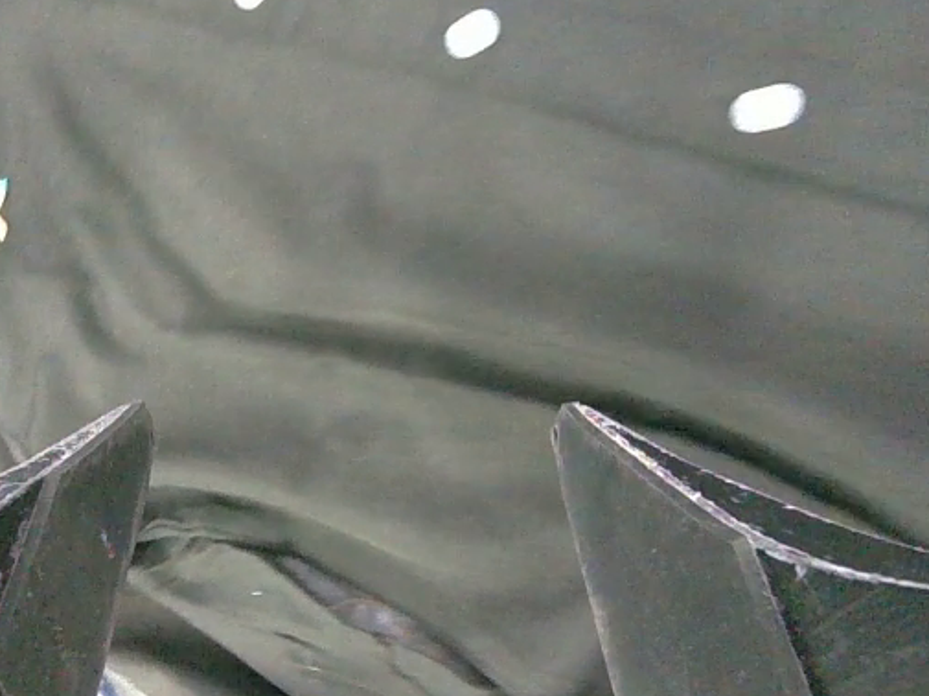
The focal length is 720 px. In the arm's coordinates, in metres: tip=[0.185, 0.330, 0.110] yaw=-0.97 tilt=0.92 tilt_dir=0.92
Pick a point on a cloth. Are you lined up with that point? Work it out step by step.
Cloth: at (355, 203)
Going straight down, the gripper lands at: (457, 387)
Error right in the image ≈ -0.032 m
Error up in the image ≈ 0.059 m
Image right, in the arm's axes = (cos(yaw), sin(yaw)) = (cos(-0.97), sin(-0.97)) = (0.565, -0.825)
Image up, in the arm's axes = (-sin(yaw), cos(yaw)) = (0.825, 0.565)
Move = error right × image right + error up × image up = -0.032 × (0.565, -0.825) + 0.059 × (0.825, 0.565) = (0.031, 0.060) m
Goal = tip + move = (0.185, 0.330) + (0.031, 0.060) = (0.216, 0.390) m
Distance to move = √(0.031² + 0.060²) = 0.068 m
Lined up (within 0.02 m)? 0.068 ≥ 0.02, so no
